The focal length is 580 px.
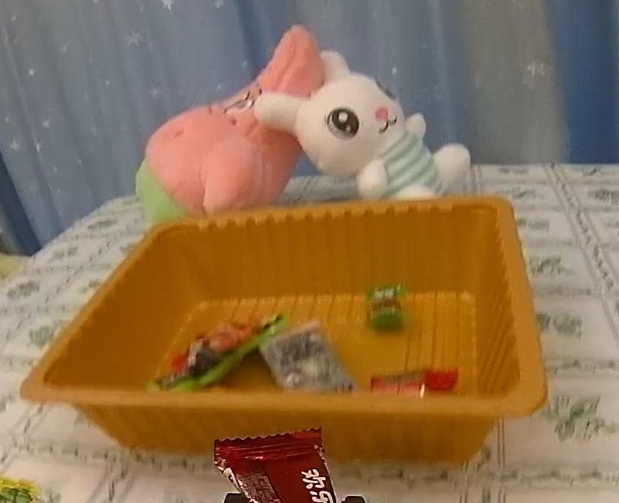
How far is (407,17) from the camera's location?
777 mm

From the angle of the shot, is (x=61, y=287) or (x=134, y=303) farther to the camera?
(x=61, y=287)

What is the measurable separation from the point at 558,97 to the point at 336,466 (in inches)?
21.75

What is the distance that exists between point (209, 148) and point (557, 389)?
13.93 inches

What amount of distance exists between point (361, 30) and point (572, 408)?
0.645m

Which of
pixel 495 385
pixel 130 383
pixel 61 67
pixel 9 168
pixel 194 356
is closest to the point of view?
pixel 495 385

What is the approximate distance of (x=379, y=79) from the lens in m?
0.821

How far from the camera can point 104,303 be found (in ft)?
1.220

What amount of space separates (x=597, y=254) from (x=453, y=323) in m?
0.169

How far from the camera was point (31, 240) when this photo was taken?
4.549 feet

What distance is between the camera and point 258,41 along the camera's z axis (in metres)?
0.934

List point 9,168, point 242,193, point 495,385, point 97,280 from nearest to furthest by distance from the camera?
point 495,385
point 242,193
point 97,280
point 9,168

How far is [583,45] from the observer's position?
685 mm

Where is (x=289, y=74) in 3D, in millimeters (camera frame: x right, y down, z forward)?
(-18, -172, 551)

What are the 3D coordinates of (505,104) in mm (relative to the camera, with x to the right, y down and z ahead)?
(240, -189, 691)

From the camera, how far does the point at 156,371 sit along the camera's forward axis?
0.397 metres

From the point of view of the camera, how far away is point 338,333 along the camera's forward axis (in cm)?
39.9

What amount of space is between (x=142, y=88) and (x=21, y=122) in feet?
1.412

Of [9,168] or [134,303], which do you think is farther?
[9,168]

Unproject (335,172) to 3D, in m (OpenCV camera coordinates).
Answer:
(0.023, -0.073, 0.535)

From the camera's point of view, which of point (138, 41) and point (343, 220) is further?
point (138, 41)

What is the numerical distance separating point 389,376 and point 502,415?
10.4 cm

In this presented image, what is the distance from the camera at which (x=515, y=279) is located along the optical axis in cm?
31.1
